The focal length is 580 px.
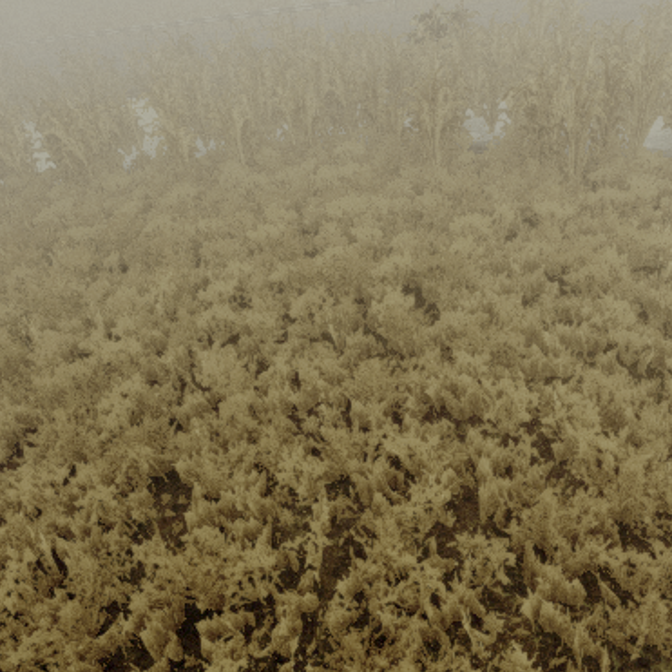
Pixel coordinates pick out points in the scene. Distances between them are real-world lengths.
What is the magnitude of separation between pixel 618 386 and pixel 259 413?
3.72m

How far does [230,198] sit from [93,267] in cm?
278

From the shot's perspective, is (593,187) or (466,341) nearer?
(466,341)

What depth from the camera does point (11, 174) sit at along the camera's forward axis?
1501cm

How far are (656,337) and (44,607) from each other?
632 centimetres

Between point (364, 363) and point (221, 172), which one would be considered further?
point (221, 172)

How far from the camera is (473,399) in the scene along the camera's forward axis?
610cm

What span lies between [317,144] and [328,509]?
8900mm

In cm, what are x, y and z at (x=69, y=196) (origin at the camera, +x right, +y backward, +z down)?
(-597, -1291, -316)

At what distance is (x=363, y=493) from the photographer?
17.8 feet

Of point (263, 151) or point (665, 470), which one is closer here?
point (665, 470)

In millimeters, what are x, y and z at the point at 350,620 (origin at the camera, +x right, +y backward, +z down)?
(117, -4642, 2224)

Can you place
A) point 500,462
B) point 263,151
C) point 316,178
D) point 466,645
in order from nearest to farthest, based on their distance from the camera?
point 466,645 → point 500,462 → point 316,178 → point 263,151

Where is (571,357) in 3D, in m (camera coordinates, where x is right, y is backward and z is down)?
(2.55, -6.29, 0.22)

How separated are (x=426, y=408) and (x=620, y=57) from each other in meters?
9.24

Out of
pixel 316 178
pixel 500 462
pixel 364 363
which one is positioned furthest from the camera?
pixel 316 178

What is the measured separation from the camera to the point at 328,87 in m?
13.3

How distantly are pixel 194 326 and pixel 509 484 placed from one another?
4528mm

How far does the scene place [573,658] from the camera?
13.8 ft

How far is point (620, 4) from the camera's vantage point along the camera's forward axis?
63.0 feet

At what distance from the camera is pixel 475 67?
1343cm

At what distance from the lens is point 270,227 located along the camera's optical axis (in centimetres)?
933

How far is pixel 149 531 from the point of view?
225 inches
